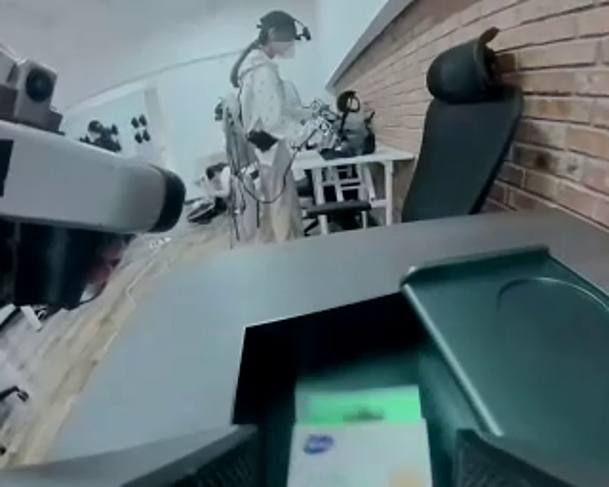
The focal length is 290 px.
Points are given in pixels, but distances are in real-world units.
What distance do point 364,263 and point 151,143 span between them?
5.230 m

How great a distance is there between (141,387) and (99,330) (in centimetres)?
222.3

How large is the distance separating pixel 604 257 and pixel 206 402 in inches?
22.32

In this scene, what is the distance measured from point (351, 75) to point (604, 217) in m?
2.883

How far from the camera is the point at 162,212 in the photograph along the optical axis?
0.106m

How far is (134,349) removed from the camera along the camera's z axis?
12.62 inches

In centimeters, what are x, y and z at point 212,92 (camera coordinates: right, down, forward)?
(-142.5, -228.5, 419.2)

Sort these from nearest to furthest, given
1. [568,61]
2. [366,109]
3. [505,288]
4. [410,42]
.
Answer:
1. [505,288]
2. [568,61]
3. [410,42]
4. [366,109]

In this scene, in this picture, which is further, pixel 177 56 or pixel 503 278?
pixel 177 56

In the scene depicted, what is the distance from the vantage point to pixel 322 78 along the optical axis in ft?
12.716

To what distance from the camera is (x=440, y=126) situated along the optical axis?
85.1cm

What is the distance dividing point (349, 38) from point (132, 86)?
12.865ft

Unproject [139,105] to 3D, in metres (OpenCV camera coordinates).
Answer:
(-2.667, -2.242, 4.310)

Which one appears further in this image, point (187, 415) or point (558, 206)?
point (558, 206)

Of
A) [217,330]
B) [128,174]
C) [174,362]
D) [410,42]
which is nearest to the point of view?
[128,174]

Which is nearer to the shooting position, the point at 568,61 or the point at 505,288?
the point at 505,288

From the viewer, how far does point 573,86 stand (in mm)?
405

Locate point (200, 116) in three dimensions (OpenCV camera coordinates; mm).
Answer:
(-1628, -1967, 4360)

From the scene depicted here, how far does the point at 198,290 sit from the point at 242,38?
462.5cm

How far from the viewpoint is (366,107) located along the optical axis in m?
2.342

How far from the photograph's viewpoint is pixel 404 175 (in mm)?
1553

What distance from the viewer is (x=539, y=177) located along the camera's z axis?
55.6 centimetres

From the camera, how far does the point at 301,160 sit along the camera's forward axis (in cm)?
155.5
